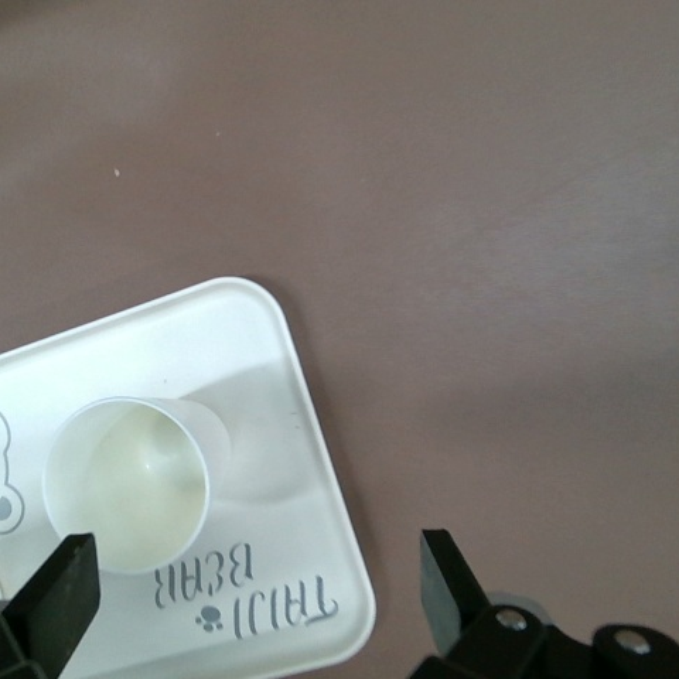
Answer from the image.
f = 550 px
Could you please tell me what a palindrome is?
A palindrome is a word or phrase that reads the same forwards and backwards, such as "level".
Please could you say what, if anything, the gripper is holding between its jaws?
The gripper isn't holding anything between its jaws.
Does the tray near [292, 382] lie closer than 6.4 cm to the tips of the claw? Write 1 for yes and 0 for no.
0
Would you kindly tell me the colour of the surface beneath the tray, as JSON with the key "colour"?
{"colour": "brown"}
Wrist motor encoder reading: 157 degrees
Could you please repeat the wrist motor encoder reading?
157 degrees
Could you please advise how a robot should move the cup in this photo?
Keep it upright and grip gently.
